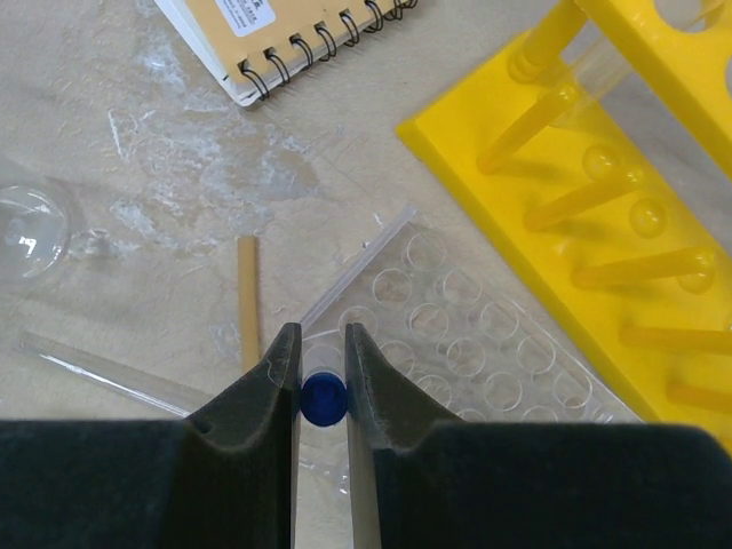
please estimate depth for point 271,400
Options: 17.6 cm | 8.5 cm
8.5 cm
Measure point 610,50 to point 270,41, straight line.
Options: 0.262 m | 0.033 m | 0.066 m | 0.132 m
0.132 m
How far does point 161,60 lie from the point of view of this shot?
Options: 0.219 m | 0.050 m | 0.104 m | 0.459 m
0.219 m
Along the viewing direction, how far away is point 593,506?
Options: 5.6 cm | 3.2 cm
3.2 cm
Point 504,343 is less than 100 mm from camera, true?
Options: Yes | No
No
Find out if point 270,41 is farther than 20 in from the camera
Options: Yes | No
No
